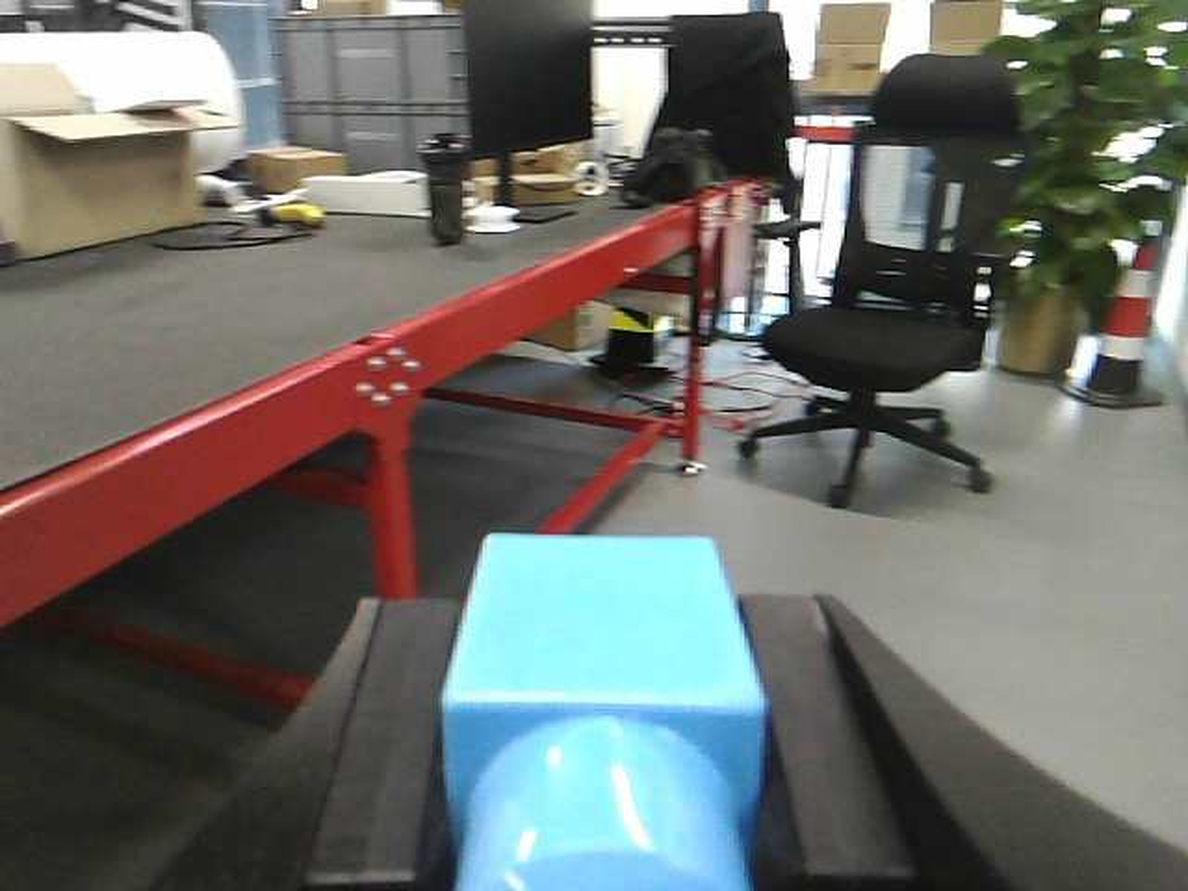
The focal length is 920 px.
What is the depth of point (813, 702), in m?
0.09
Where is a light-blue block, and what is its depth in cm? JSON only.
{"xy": [604, 706], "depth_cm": 8.4}
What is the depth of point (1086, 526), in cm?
223.9
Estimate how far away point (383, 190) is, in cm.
180.4
